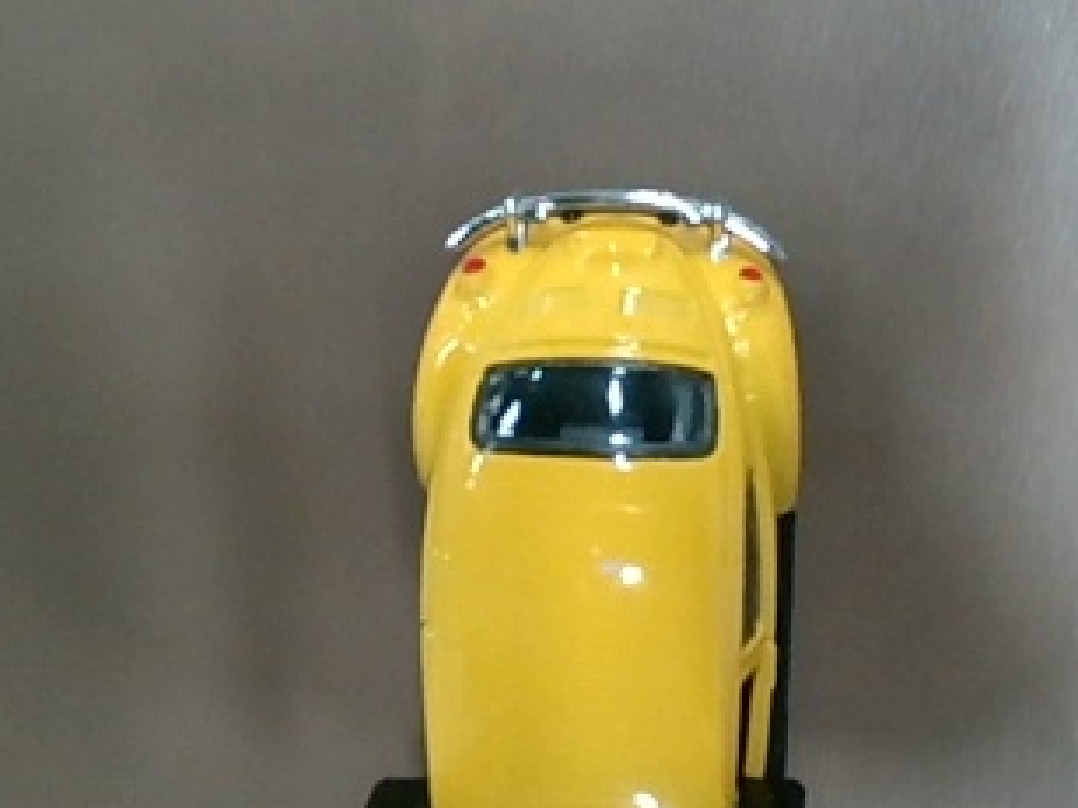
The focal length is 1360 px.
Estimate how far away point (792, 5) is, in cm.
16.6
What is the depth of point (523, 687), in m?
0.137
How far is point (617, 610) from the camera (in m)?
0.136
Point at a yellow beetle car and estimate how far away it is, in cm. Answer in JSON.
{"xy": [607, 365], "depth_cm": 13.7}
